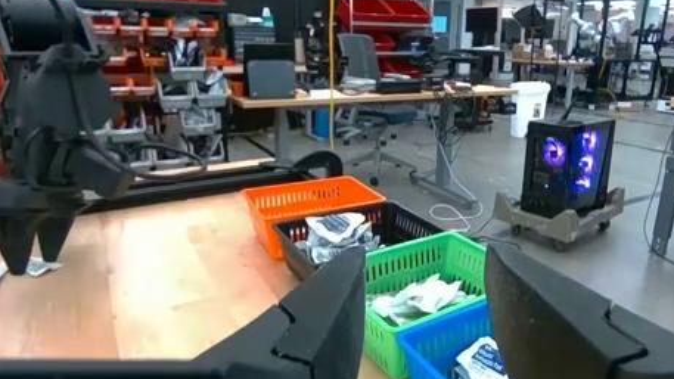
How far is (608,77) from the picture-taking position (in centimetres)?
453.6

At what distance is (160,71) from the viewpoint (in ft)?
6.814

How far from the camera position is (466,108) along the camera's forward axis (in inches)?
121.17

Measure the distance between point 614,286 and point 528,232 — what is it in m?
0.569

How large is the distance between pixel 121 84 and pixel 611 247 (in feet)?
7.715

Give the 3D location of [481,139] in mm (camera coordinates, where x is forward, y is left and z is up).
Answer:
(4279, -1330, 460)

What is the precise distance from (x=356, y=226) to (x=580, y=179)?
2.100m

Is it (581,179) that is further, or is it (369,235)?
(581,179)

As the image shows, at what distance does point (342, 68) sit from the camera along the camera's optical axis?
3055mm

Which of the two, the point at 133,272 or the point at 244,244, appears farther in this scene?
the point at 244,244

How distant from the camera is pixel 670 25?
440.2 centimetres

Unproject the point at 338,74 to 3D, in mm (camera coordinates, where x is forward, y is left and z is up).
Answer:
(3042, -16, 733)

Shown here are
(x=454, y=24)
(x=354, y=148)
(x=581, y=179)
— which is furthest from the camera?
(x=454, y=24)

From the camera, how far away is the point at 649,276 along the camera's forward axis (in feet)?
6.435

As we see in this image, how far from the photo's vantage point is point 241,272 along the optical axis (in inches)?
20.71

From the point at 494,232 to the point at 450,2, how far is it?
324.8 cm

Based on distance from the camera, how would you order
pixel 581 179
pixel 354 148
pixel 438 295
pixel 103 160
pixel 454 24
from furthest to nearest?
pixel 454 24 > pixel 354 148 > pixel 581 179 > pixel 103 160 > pixel 438 295

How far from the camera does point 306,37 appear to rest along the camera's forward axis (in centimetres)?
416.3

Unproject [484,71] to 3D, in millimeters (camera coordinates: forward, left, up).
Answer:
(4170, -1327, 1059)

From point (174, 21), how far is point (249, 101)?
1.459ft

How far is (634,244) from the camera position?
2.262 metres

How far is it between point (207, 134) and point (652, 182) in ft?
9.312

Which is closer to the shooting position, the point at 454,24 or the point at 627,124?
the point at 627,124
